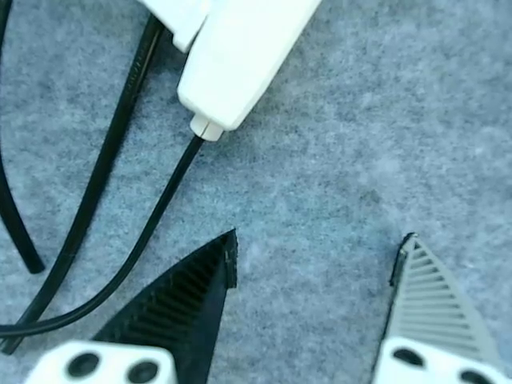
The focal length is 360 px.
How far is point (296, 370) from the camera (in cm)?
13.2
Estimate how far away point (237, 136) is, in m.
0.119
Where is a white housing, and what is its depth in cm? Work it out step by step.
Position in the image: (240, 56)
Endpoints: (199, 30), (274, 77)
Size in the image = sqrt((274 - 199)**2 + (77 - 30)**2) = 89 px
True size ~ 2.1 cm
Depth = focal length * true size / size in the image = 360 * 2.1 / 89 = 8.5 cm
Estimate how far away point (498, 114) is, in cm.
11.2
